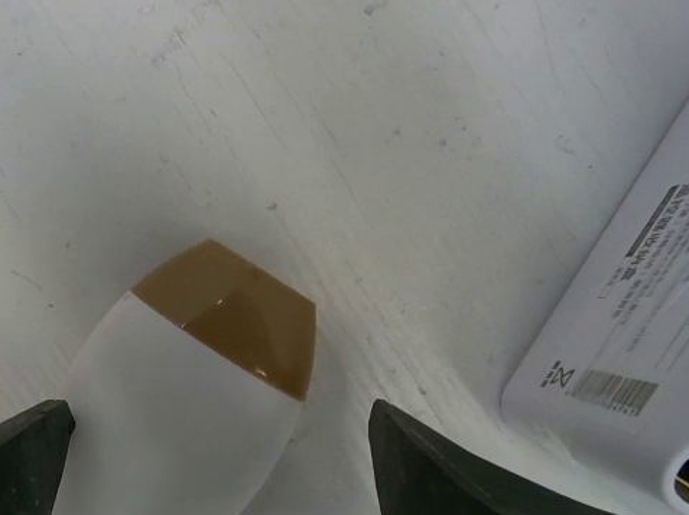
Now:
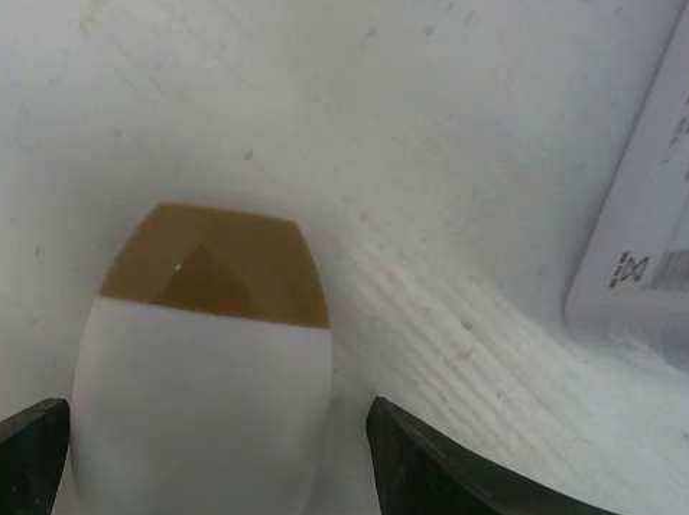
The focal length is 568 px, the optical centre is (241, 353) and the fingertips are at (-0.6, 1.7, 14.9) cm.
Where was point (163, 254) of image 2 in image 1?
[204, 285]
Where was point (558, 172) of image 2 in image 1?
[520, 282]
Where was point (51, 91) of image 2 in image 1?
[113, 108]
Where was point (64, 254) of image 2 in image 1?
[92, 253]
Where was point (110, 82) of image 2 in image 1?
[167, 114]
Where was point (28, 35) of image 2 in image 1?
[104, 55]
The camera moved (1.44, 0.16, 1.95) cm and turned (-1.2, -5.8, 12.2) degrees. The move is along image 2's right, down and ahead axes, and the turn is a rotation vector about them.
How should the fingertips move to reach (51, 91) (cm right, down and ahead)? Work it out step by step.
Match in image 1: (113, 108)
Lens distortion: small
Corrected for the turn = (113, 108) rotated by (1.2, 5.8, -12.2) degrees = (122, 126)
Shift in x = 122 - 51 = 71 px
Pixels from centre = 122 - 241 = -119 px
Depth = (focal length · move right - pixels from centre · move ahead) / shift = (568 · 1.44 - (-119) · 1.95) / 71 = (817.92 - (-232.05)) / 71 = 1049.97 / 71 = 14.8 cm
Right of the camera = (x - centre x) · depth / focal length = (51 - 241) · 14.8 / 568 = -5.0 cm
Down from the camera = (y - centre y) · depth / focal length = (91 - 353) · 14.8 / 568 = -6.8 cm
Offset = (right, down, depth) - fingertips = (-5.0, -6.8, 14.8) - (-0.6, 1.7, 14.9) = (-4.4, -8.5, -0.1) cm
Is that point where the fingertips would close? no
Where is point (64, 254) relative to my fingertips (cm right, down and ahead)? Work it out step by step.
Match in image 1: (92, 253)
Lens distortion: small
Corrected for the turn = (92, 253) rotated by (1.2, 5.8, -12.2) degrees = (133, 270)
Shift in x = 133 - 64 = 69 px
Pixels from centre = 133 - 241 = -108 px
Depth = (focal length · move right - pixels from centre · move ahead) / shift = (568 · 1.44 - (-108) · 1.95) / 69 = (817.92 - (-210.6)) / 69 = 1028.52 / 69 = 14.9 cm
Right of the camera = (x - centre x) · depth / focal length = (64 - 241) · 14.9 / 568 = -4.6 cm
Down from the camera = (y - centre y) · depth / focal length = (254 - 353) · 14.9 / 568 = -2.6 cm
Offset = (right, down, depth) - fingertips = (-4.6, -2.6, 14.9) - (-0.6, 1.7, 14.9) = (-4.0, -4.3, 0.0) cm
Is that point where the fingertips would close? no
